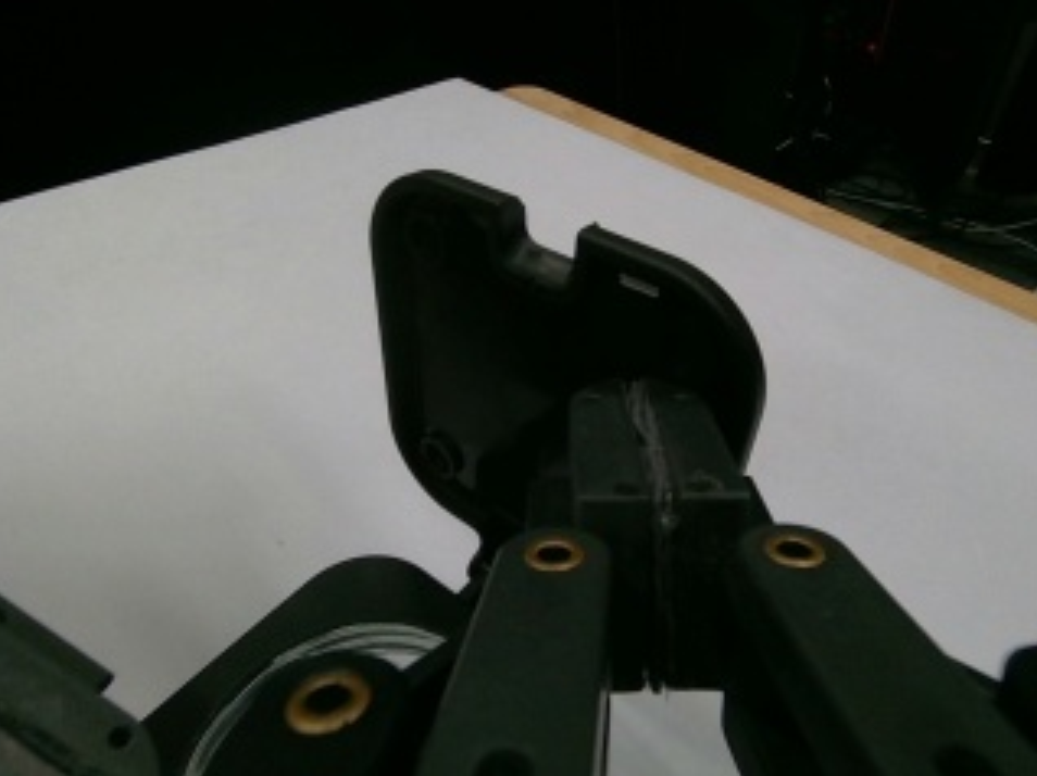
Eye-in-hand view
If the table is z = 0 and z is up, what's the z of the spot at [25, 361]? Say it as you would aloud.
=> zero millimetres
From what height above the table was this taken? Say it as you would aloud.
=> two hundred ten millimetres
